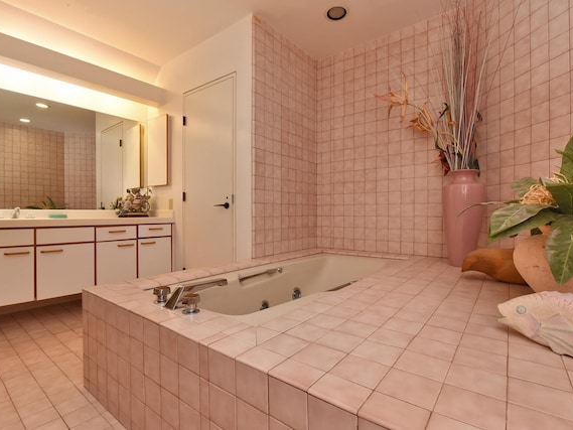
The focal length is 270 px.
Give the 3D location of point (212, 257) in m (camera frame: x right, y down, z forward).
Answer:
(-0.63, 0.37, 2.40)

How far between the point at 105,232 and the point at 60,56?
140 centimetres

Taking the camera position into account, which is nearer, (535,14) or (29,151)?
(535,14)

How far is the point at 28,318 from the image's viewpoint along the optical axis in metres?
2.25

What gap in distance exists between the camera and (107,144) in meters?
2.92

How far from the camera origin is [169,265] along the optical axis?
107 inches

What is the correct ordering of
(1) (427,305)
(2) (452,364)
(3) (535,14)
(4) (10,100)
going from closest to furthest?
(2) (452,364) < (1) (427,305) < (3) (535,14) < (4) (10,100)

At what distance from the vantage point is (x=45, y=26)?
2.20m

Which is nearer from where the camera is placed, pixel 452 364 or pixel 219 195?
pixel 452 364

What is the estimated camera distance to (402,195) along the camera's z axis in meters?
2.28

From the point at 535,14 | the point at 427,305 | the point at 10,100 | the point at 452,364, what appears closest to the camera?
the point at 452,364

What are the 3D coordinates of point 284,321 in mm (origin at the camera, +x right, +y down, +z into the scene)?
(-5, 352, 904)

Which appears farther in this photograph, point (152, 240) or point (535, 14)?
point (152, 240)

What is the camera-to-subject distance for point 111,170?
2.96 meters

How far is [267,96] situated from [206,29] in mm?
769

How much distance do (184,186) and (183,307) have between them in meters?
1.81

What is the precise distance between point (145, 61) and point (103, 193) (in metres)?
1.40

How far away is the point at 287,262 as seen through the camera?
2073 mm

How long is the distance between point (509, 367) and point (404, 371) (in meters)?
0.25

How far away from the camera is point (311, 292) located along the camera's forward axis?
7.20 ft

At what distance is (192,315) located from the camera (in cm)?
96

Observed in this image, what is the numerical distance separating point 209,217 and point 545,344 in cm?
222

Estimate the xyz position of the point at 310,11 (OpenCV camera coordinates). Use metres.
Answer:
(0.19, -1.54, 2.07)
